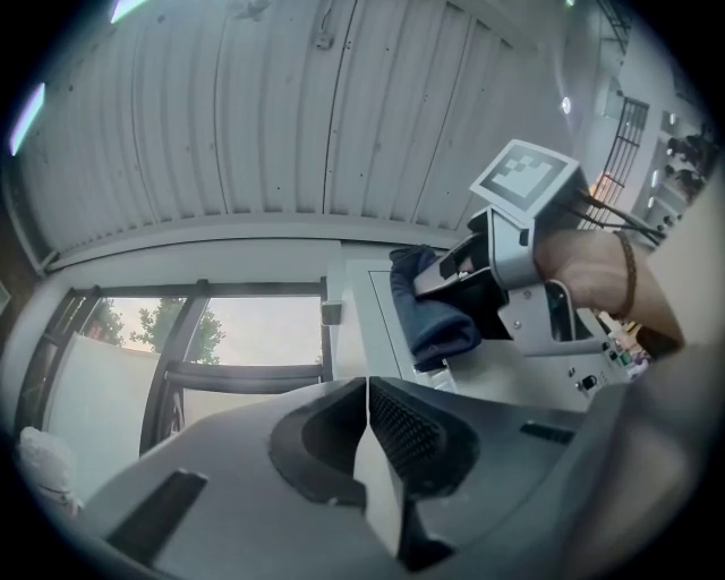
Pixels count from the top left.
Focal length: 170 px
Of the spot near (436, 313) and pixel (274, 255), which sits deeper in the scene?
pixel (274, 255)
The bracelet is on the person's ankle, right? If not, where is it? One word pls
Wrist
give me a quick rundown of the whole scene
It's a fisheye view of an indoor space with a ribbed pale ceiling, dark-framed windows and trees outside. A person's hand is working a gripper device with a patterned marker on top, holding some dark fabric by a white surface. The camera's own gripper jaws fill the bottom of the frame.
How far back from the lens is pixel (510, 263)? Round it.
9 cm
Work out which of pixel (300, 195) and pixel (395, 415) is closer to the camera.
pixel (395, 415)
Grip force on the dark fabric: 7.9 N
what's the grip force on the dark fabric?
The grip force on the fabric is 7.9 N.
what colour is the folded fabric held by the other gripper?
It's dark navy blue.
